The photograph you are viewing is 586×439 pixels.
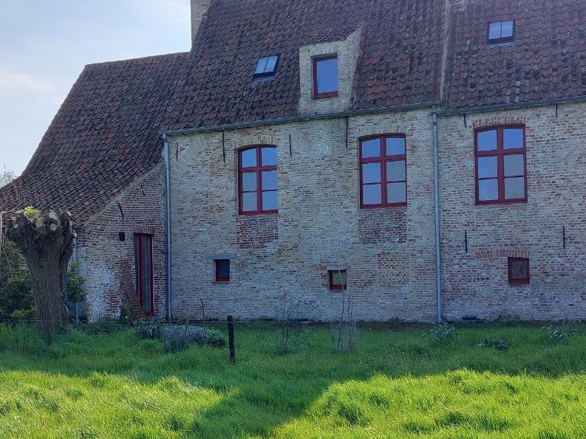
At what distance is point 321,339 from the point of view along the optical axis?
483 inches

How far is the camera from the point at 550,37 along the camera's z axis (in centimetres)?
1587

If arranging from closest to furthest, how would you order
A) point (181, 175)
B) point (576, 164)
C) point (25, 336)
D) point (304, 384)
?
point (304, 384)
point (25, 336)
point (576, 164)
point (181, 175)

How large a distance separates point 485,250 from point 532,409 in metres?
9.10

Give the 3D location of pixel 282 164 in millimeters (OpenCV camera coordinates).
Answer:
(-261, -1361, 16971)

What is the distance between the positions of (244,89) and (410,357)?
10.3 m

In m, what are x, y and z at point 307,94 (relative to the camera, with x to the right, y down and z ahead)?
(0.35, -3.10, 16.85)

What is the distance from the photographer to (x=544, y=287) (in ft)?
47.8

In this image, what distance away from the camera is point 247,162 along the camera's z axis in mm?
17611

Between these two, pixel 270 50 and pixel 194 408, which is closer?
pixel 194 408

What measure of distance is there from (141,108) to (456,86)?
9473mm

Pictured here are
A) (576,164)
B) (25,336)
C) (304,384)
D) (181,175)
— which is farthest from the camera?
(181,175)

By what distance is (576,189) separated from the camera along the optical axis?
14.5 meters

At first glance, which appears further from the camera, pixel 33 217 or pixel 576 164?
pixel 576 164

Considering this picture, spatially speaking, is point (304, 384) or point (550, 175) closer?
point (304, 384)

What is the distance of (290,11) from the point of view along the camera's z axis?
1944cm

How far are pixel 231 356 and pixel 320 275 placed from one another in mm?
7125

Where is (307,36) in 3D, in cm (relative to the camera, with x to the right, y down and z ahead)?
(38, -491, 1837)

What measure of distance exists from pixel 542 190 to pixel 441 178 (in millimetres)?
2182

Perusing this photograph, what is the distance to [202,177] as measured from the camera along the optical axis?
17843 mm

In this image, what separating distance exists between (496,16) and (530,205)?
5107 millimetres

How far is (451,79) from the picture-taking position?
52.0 feet

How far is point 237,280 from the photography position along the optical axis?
17299mm
